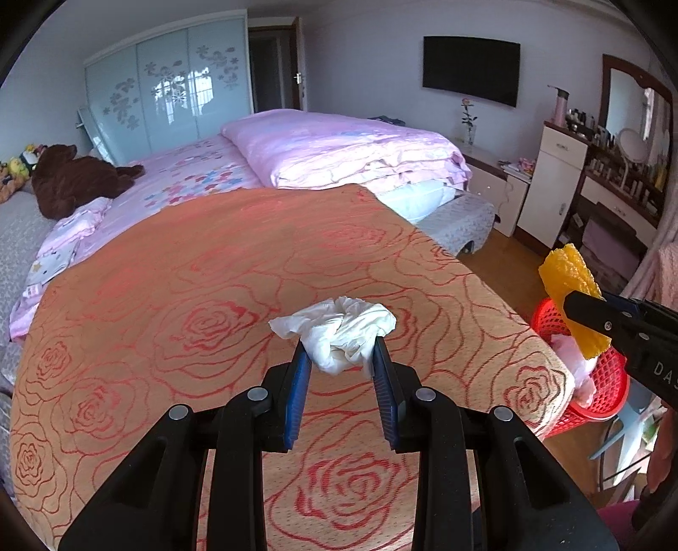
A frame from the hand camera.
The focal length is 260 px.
Question: How far from the camera would you say the spot at pixel (534, 296) is? (Unit: cm) Leave out the unit.
Answer: 102.2

Question: Tell me if the spot at pixel (288, 176) is farther away than the spot at pixel (454, 412).
Answer: Yes.

Question: how far is the spot at pixel (196, 269) from the spot at pixel (534, 296) in real life
(Unit: cm) Leave out the unit.
Answer: 135.3

Question: Which lies at the greater depth: the spot at pixel (543, 386) or the spot at pixel (401, 107)?
Answer: spot at pixel (401, 107)

Question: Not the pixel distance, the real one: how far is the spot at pixel (401, 107) from the spot at pixel (543, 386)? (Unit: cm) Leave out the unit.
Answer: 274.3

Question: Is the spot at pixel (196, 269) in excess of 10 centimetres from the lens?
Answer: Yes.

